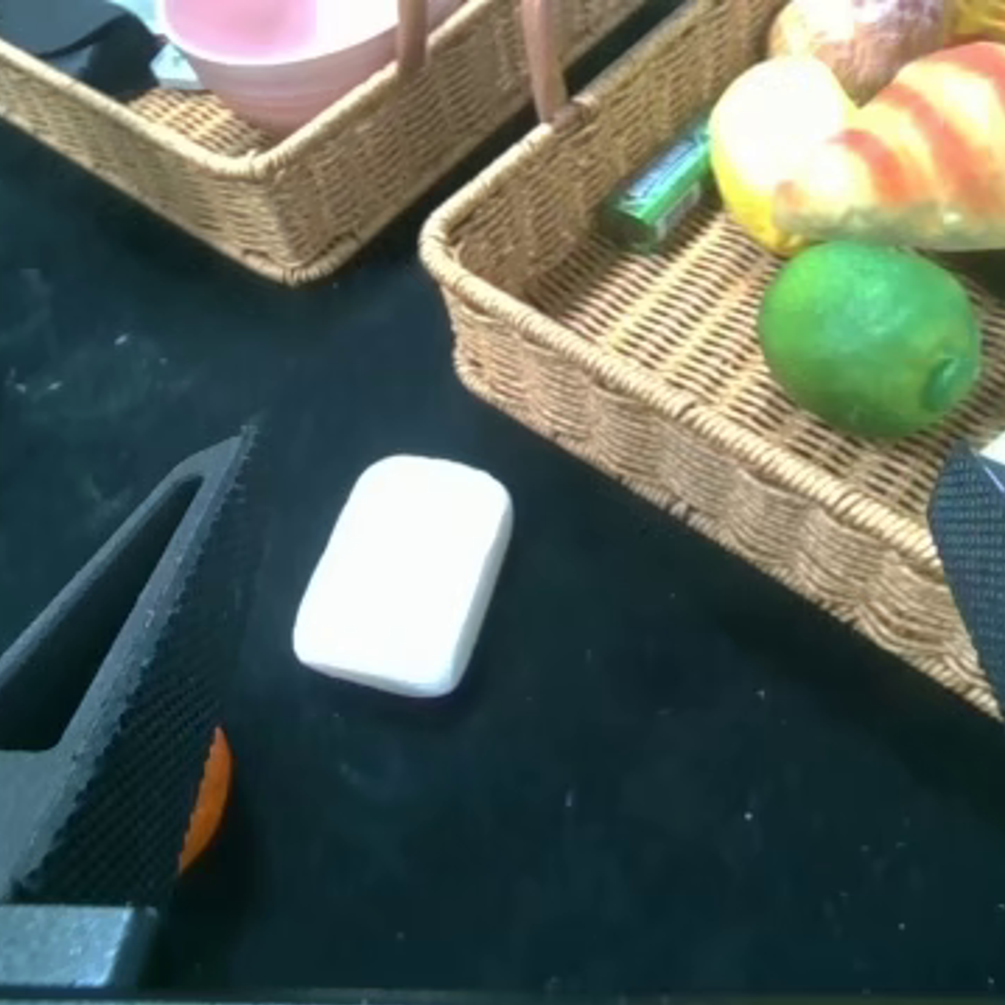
Prompt: what is distance of the pink bowl at (244, 54) to the camera
Use a full sentence.
Response: Along the camera's viewing axis, the pink bowl at (244, 54) is 0.455m out.

Prompt: Check whether the soap bar at (418, 541) measures more than 0.11m from side to side.
Response: no

Prompt: The soap bar at (418, 541), length end to end? Use a full sentence.
Response: The overall length of the soap bar at (418, 541) works out to 0.087m.

Prompt: Range to the soap bar at (418, 541)? Use a full sentence.
Response: From where the picture was taken, the soap bar at (418, 541) is about 0.326m away.

